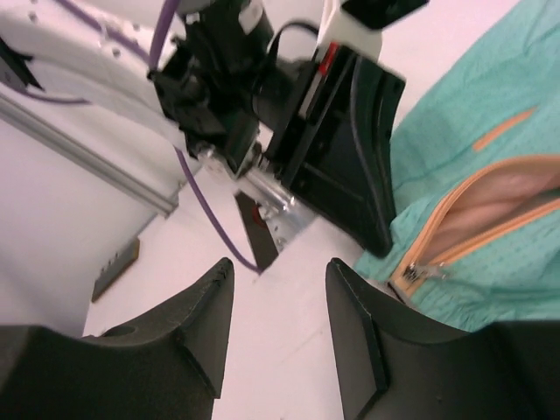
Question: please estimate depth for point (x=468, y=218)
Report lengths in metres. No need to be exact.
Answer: 0.20 m

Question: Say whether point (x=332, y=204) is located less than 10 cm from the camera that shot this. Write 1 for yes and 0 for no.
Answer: 0

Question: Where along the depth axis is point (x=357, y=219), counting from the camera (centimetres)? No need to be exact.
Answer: 22 cm

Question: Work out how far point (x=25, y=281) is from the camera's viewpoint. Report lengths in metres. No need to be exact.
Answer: 0.78 m

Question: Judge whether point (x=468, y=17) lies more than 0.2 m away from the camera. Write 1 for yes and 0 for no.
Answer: 1

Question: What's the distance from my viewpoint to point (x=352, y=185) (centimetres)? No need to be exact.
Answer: 22 cm

